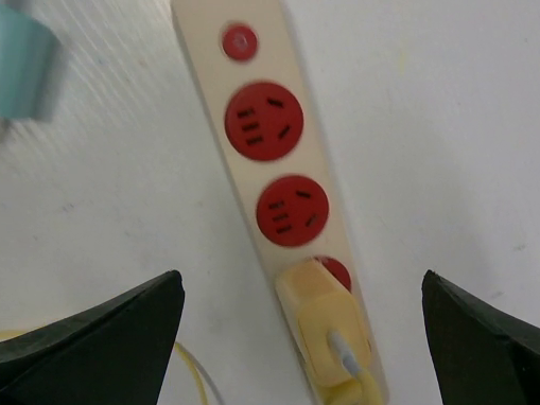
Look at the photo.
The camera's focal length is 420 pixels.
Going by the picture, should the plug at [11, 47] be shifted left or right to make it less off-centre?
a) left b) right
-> b) right
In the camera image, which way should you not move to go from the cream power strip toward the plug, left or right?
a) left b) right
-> b) right
